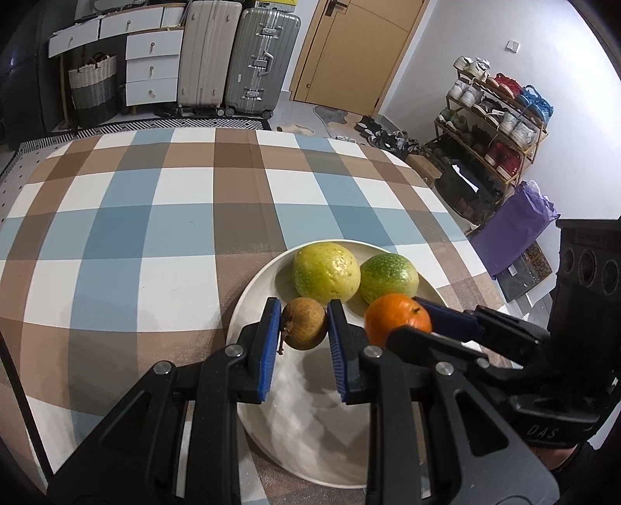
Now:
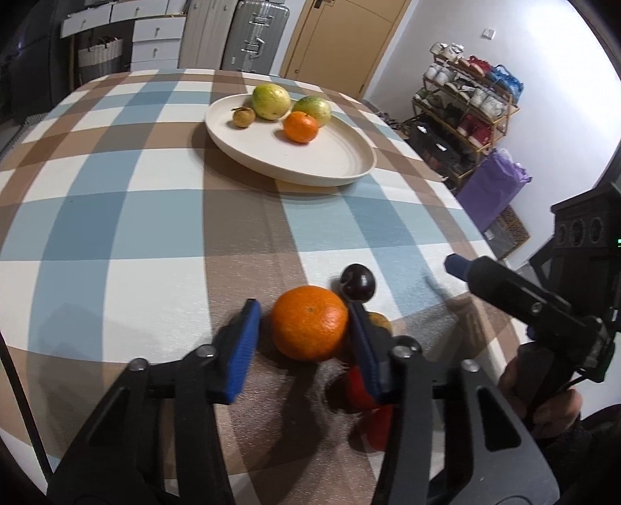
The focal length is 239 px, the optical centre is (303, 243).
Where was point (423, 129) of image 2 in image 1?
[458, 169]
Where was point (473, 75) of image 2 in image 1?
[501, 95]
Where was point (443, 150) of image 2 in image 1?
[476, 190]
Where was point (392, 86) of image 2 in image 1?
[410, 101]
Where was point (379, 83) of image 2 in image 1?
[395, 97]
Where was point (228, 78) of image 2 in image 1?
[237, 153]
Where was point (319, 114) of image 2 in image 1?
hidden
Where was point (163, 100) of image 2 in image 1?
[137, 243]
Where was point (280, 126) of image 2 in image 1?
hidden
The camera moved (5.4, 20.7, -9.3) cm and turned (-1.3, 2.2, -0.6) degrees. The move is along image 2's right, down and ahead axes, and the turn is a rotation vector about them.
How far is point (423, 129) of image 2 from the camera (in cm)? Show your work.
Same point in image 1: (458, 169)
Lens distortion: too large to triangulate
Depth: about 90.4 cm
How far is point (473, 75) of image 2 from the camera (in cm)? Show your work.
Same point in image 1: (501, 95)
Lens distortion: too large to triangulate
Depth: about 92.5 cm
